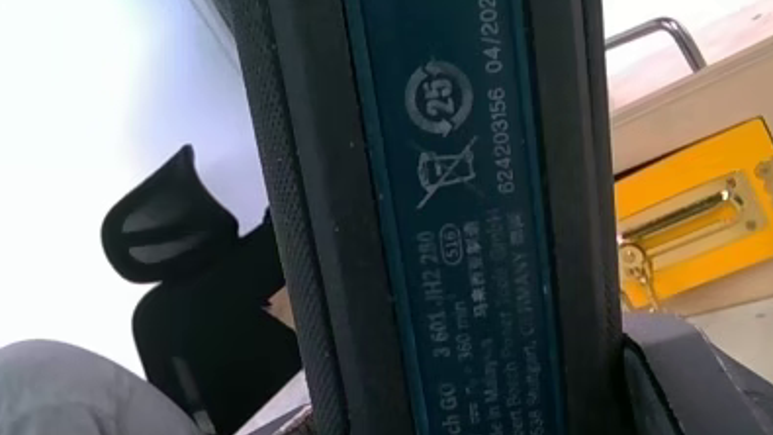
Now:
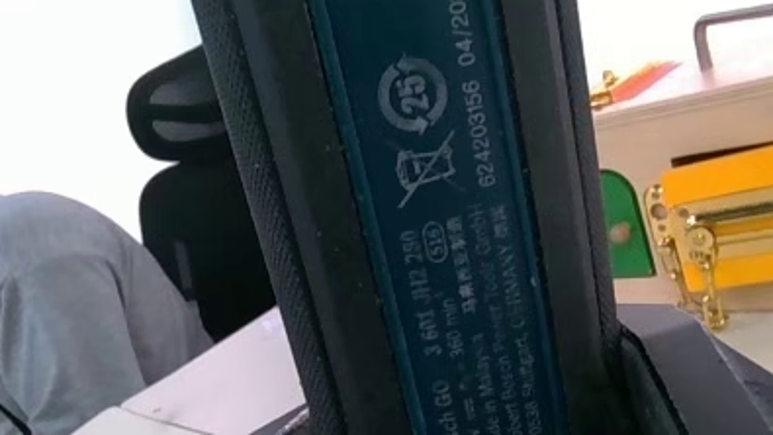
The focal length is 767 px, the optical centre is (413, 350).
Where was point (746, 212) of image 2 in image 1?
[667, 222]
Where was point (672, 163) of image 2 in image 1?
hidden
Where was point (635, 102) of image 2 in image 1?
hidden
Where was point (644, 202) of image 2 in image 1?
hidden
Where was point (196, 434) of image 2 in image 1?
out of view
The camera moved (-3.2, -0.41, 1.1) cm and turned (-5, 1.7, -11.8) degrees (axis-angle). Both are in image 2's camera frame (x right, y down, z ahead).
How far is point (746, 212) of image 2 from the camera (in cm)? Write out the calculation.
In image 1: (667, 222)
Lens distortion: small
Without the rotation = (667, 222) rotated by (5, -1.7, 11.8) degrees = (674, 207)
Disparity in x = 674 − 746 = -72 px
Pixels from centre = 674 − 413 = 261 px
Depth = (focal length × move right − pixels from centre × move ahead) ÷ disparity = (767 × (-3.2) − 261 × 1.1) ÷ (-72) = (-2454.4 − 287.1) ÷ (-72) = -2741.5 ÷ (-72) = 38.1 cm
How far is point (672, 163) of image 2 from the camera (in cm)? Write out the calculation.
In image 1: hidden, so can't triangulate
Depth by eye ≈ 38.7 cm
